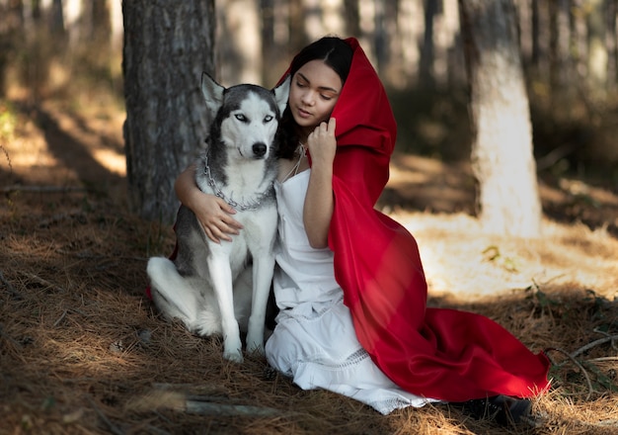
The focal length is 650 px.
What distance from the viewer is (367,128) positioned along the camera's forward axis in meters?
3.59

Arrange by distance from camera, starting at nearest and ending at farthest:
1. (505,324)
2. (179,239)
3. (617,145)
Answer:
(179,239)
(505,324)
(617,145)

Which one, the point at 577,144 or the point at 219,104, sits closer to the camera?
the point at 219,104

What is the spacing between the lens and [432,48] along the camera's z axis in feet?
132

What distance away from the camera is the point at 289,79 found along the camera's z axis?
3.71 m

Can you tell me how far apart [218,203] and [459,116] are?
34.7 feet

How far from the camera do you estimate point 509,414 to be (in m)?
3.30

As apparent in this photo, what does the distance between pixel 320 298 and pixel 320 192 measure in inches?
26.0

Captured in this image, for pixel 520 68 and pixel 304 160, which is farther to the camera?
pixel 520 68

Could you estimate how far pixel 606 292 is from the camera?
5.39 metres

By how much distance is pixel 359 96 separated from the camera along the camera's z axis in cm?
354

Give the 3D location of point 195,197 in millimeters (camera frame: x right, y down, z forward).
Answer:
(-652, -117, 3752)

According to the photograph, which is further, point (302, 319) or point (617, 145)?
point (617, 145)

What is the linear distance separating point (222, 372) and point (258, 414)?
522 millimetres

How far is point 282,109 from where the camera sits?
376 cm

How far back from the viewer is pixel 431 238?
7.00 m

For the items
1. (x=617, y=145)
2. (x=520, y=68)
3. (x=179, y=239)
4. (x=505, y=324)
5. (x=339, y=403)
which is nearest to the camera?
(x=339, y=403)

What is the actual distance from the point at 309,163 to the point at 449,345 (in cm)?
130

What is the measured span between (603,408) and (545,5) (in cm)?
2345

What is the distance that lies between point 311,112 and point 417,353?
4.74 feet

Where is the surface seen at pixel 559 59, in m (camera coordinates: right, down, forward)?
(6.60, -4.15, 17.16)

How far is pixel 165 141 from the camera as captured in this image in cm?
535

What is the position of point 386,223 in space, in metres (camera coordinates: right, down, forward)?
(0.45, 0.04, 3.75)
